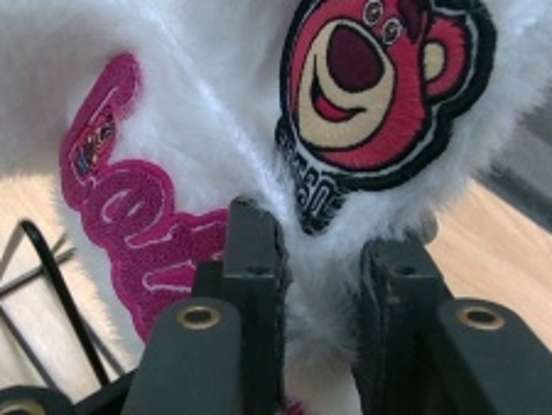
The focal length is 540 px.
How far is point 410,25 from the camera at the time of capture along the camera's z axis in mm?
79

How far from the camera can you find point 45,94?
136mm

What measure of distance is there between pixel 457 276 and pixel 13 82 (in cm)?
33.0

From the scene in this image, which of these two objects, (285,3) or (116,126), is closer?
(285,3)

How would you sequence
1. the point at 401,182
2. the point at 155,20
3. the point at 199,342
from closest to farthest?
the point at 199,342 < the point at 401,182 < the point at 155,20

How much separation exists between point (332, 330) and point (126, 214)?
5.3 cm

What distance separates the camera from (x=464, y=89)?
76 mm

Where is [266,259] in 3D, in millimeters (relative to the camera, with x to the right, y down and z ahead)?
(-2, 8, 82)

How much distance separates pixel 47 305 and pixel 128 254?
21.8 cm

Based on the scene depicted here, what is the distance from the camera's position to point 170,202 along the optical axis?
0.115 m

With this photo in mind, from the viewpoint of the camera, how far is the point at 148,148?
0.116m

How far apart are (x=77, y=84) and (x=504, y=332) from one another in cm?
11.2

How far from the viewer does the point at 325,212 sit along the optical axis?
0.093m

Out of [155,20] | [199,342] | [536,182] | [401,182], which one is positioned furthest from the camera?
[536,182]

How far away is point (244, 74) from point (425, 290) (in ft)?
0.171

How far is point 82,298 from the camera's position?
31.6 cm

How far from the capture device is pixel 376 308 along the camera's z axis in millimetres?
81

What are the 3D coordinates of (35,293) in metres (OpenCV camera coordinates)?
(-0.142, 0.051, 0.311)

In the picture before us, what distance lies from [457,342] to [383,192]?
29mm

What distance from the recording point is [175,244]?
0.116 metres

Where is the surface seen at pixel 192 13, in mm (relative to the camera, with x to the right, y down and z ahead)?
(-16, -38, 104)

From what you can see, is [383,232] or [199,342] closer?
[199,342]
